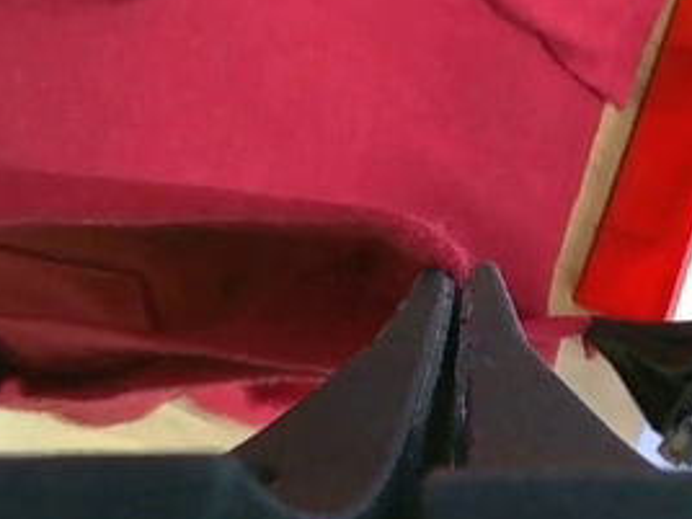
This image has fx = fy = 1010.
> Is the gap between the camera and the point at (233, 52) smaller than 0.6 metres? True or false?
true
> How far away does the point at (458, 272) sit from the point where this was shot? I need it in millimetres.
approx. 141 millimetres
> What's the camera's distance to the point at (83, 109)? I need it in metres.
approx. 0.373 metres
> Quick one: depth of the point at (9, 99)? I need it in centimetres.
approx. 35.0 centimetres
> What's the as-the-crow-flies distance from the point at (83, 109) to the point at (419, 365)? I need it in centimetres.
approx. 29.4 centimetres
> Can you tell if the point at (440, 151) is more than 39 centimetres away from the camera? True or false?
true
